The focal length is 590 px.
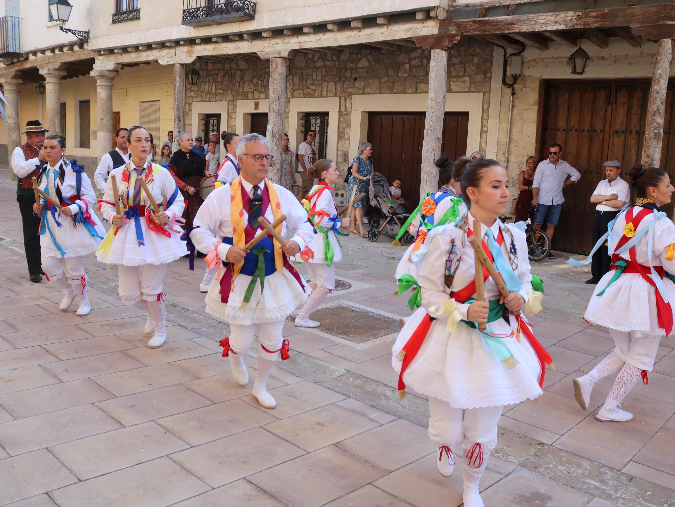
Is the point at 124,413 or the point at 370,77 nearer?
the point at 124,413

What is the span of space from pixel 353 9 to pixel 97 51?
30.5ft

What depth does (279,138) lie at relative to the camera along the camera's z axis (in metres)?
12.0

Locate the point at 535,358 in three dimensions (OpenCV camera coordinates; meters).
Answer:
(0.93, 0.49, 2.76)

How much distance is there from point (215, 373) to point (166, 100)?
14.7 metres

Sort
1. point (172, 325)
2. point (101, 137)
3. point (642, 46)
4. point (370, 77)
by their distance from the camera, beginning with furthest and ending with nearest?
1. point (101, 137)
2. point (370, 77)
3. point (642, 46)
4. point (172, 325)

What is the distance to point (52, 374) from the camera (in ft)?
14.0

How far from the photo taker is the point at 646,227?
3.93 m

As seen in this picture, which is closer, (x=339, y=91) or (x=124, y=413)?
(x=124, y=413)

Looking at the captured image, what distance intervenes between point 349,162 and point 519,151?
4.01 m

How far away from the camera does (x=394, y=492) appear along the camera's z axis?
118 inches

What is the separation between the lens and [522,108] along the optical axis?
10409 millimetres

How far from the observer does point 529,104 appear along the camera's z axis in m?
10.3

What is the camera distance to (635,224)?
4.03 meters

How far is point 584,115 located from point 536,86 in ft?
3.16

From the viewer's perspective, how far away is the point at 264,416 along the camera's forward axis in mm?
3786

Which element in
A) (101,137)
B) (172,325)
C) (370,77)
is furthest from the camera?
(101,137)

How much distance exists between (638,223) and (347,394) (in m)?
2.34

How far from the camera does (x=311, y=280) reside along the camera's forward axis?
5965 mm

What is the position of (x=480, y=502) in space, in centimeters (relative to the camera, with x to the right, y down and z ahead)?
(68, 119, 280)

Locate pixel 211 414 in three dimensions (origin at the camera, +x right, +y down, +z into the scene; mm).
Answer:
(-814, 1034, 3781)

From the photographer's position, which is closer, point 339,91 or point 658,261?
point 658,261

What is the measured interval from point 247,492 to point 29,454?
4.06 feet
